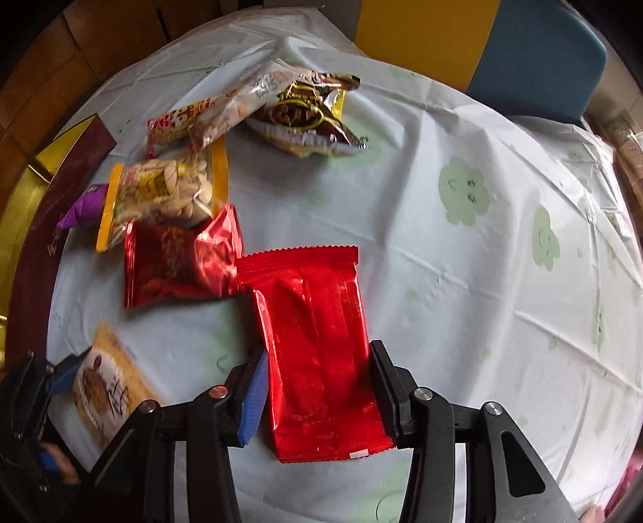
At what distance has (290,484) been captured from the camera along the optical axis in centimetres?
10.1

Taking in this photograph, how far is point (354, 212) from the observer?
14.6 cm

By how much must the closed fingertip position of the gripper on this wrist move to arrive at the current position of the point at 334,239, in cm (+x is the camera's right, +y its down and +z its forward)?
(0.7, -6.0, 1.1)

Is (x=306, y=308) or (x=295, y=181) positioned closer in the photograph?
(x=306, y=308)

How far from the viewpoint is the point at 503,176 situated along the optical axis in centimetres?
15.8

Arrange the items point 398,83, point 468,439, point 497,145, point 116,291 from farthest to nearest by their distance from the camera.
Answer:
1. point 398,83
2. point 497,145
3. point 116,291
4. point 468,439

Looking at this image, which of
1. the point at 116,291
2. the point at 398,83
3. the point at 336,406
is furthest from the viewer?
the point at 398,83

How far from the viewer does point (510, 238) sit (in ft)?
0.470

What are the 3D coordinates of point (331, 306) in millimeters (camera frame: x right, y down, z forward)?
(5, 12, 116)

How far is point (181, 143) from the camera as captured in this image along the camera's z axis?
0.158m

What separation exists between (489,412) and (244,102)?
0.195 meters

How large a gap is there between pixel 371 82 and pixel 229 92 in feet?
0.487

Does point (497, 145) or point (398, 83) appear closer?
point (497, 145)

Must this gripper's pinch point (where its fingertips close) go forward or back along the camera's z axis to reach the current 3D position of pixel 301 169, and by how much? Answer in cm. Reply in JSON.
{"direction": "forward", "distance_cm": 2.5}

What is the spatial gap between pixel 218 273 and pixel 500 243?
18.6cm

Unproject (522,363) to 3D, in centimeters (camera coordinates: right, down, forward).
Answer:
(13.9, 5.6, 12.0)

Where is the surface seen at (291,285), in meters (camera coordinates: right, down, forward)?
(-0.014, 0.002, 0.119)

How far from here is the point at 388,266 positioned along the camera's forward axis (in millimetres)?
137

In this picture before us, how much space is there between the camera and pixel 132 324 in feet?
0.403

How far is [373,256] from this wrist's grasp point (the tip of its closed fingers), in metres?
0.059

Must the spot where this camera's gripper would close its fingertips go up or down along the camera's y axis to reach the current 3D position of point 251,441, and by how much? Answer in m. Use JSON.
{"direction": "down", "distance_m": 0.049}

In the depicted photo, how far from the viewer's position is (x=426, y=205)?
0.488 feet

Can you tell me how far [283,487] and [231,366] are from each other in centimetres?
7.6

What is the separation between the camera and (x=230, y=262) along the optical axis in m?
0.128

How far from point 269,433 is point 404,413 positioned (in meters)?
0.077

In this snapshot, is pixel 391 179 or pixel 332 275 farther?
pixel 391 179

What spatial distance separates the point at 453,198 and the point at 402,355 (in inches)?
4.51
